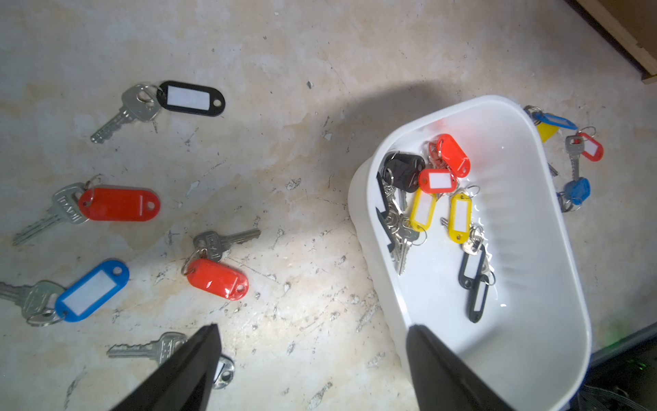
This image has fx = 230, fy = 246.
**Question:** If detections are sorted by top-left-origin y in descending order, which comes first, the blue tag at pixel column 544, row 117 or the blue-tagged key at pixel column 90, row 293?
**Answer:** the blue-tagged key

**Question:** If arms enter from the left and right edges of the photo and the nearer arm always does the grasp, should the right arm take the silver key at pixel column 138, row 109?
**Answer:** no

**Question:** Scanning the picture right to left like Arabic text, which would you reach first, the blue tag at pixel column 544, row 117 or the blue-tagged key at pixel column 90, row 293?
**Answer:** the blue tag

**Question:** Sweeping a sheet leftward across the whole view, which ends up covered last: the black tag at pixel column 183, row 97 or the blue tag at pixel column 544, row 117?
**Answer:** the black tag

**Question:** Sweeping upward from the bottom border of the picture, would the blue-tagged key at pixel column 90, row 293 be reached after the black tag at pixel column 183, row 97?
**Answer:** no

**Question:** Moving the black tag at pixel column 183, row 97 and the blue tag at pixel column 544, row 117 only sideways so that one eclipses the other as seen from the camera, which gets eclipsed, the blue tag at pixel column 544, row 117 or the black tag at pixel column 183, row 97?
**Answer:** the blue tag

